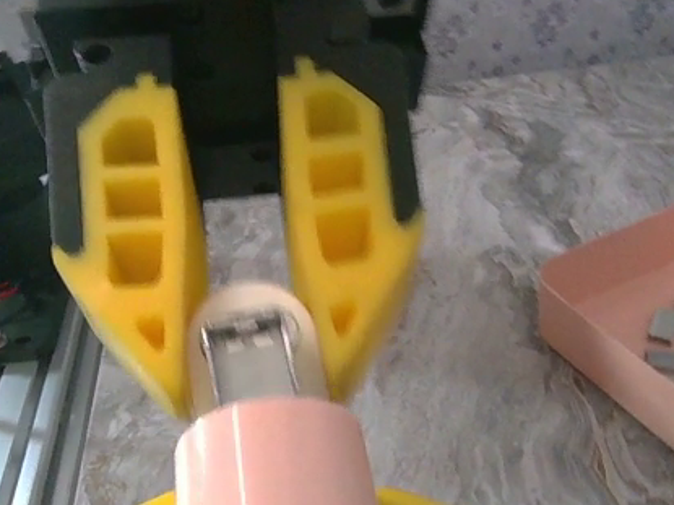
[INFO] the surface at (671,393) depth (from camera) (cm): 29.8
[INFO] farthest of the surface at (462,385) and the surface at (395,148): surface at (462,385)
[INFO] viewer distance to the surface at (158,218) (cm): 12.7
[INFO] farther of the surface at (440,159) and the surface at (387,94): surface at (440,159)
